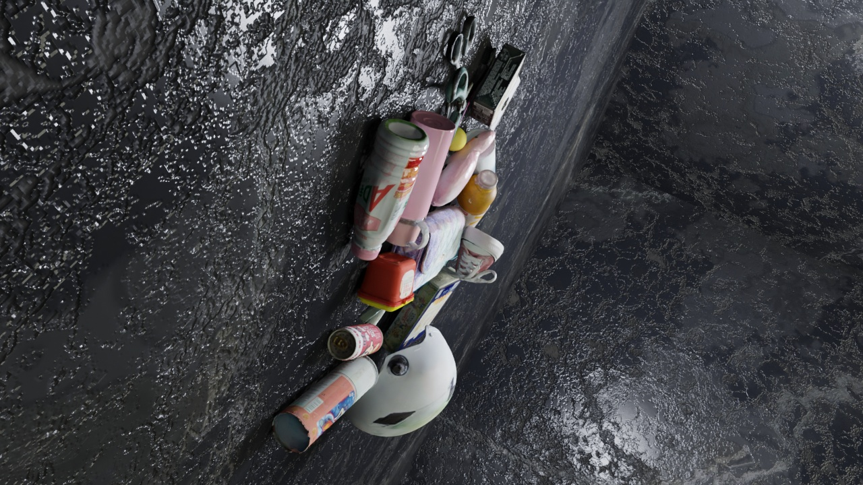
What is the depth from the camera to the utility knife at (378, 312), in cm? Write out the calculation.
Edges: (360, 300), (413, 292)
Actual span across the view ≈ 9.9 cm
Span in pixels = sqrt((413 - 360)^2 + (300 - 292)^2) = 54 px
Focal length ≈ 620 px
Distance from the camera = focal length * actual span / span in pixels = 620 * 9.9 / 54 = 113.7 cm
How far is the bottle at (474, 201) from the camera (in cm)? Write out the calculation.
Edges: (497, 178), (465, 224)
Actual span across the view ≈ 11.0 cm
Span in pixels = sqrt((497 - 465)^2 + (224 - 178)^2) = 56 px
Distance from the camera = focal length * actual span / span in pixels = 620 * 11.0 / 56 = 121.8 cm
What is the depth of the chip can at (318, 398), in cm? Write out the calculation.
Edges: (280, 443), (372, 360)
Actual span across the view ≈ 20.3 cm
Span in pixels = sqrt((372 - 280)^2 + (443 - 360)^2) = 124 px
Distance from the camera = focal length * actual span / span in pixels = 620 * 20.3 / 124 = 101.5 cm
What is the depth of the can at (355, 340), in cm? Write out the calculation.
Edges: (327, 348), (382, 334)
Actual span across the view ≈ 9.5 cm
Span in pixels = sqrt((382 - 327)^2 + (348 - 334)^2) = 57 px
Distance from the camera = focal length * actual span / span in pixels = 620 * 9.5 / 57 = 103.3 cm
